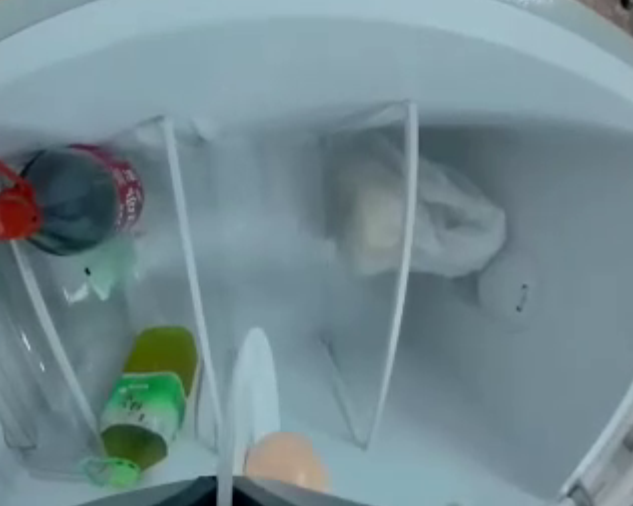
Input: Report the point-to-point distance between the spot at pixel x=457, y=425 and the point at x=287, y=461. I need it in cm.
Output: Just about 41.8 cm.
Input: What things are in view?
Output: A bottle of dark drink, a bottle of green drink, a whitish plastic bag, a round white object with a dark mark, a rounded peach-coloured object, clear shelves and part of a gripper.
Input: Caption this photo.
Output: A sideways view into a white, fridge-like compartment with clear shelves, two drink bottles and a plastic bag.
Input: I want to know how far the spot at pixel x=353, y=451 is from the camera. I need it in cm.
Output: It's roughly 36.8 cm from the lens.
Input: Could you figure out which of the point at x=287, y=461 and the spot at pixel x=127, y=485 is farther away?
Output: the spot at pixel x=127, y=485
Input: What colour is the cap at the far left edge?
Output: Red-orange
